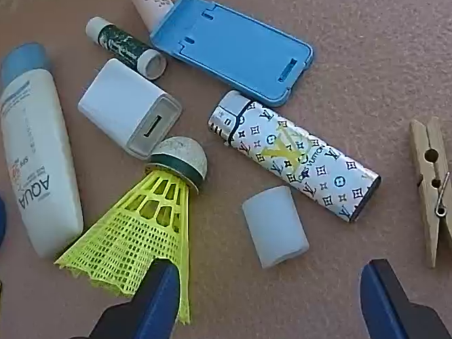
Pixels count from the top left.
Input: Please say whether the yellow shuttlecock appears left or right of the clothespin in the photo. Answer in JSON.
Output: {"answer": "left"}
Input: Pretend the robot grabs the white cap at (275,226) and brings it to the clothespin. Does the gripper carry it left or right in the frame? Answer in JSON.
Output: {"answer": "right"}
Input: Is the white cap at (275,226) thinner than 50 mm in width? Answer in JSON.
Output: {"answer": true}
